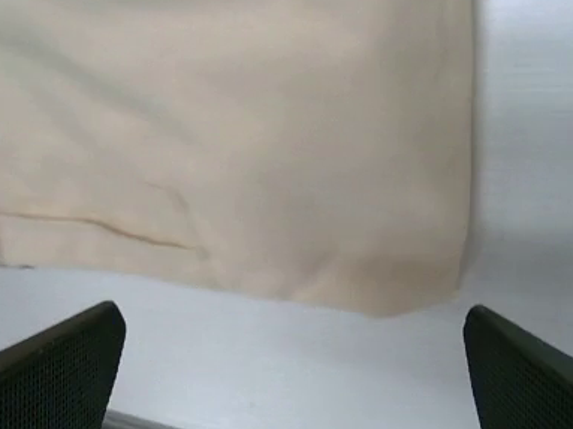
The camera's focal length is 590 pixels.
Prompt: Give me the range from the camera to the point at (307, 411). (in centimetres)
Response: Maybe 32.2 centimetres.

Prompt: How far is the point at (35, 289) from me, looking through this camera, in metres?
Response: Roughly 0.384 metres.

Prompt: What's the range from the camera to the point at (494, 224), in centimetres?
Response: The point at (494, 224) sits about 23.4 centimetres away.

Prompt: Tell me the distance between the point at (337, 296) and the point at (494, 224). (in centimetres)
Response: About 8.4 centimetres, straight-line.

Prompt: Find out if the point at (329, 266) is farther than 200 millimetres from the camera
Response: Yes

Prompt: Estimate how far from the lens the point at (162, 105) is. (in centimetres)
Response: Close to 27.7 centimetres.

